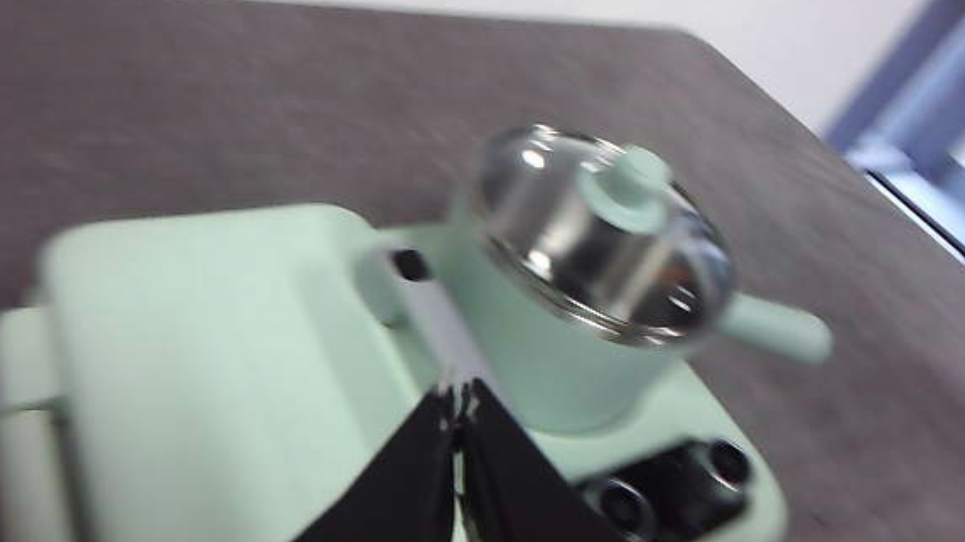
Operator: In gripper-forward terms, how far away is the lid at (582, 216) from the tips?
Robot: 25.8 cm
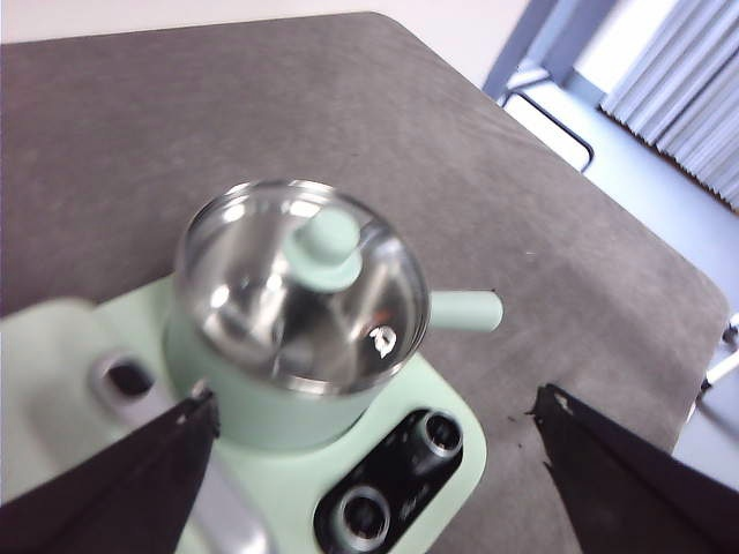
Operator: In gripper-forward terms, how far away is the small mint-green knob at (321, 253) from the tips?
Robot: 17.7 cm
